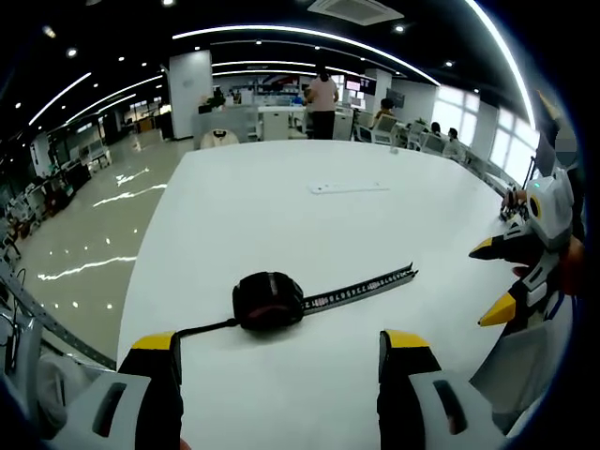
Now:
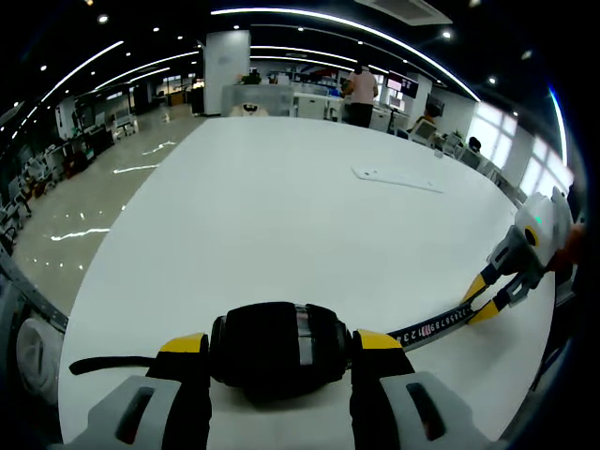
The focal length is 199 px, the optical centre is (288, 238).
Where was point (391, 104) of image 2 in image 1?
[352, 104]
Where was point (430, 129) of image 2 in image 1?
[391, 122]
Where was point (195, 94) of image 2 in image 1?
[163, 119]
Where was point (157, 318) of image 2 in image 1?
[193, 306]
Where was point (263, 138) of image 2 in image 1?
[237, 168]
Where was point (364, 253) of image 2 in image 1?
[317, 247]
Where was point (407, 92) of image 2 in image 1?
[366, 90]
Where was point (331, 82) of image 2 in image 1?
[293, 89]
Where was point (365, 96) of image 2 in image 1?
[325, 103]
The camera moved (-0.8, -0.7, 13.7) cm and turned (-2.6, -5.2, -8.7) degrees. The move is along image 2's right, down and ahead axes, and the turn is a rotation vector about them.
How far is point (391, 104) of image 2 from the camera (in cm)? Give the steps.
Same point in image 1: (352, 104)
Lens distortion: too large to triangulate
Estimated depth ~ 292.3 cm
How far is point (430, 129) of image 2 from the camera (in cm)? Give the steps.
Same point in image 1: (391, 122)
Lens distortion: too large to triangulate
Estimated depth ~ 224.3 cm
